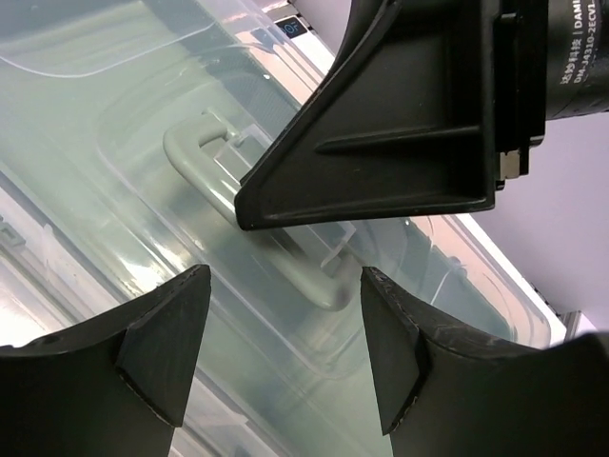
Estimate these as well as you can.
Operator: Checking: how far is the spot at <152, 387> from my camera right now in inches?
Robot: About 3.7 inches.
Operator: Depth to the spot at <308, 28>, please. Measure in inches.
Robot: About 25.1 inches.
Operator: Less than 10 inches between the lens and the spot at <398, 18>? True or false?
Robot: True.
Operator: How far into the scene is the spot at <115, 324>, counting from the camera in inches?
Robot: About 3.4 inches.
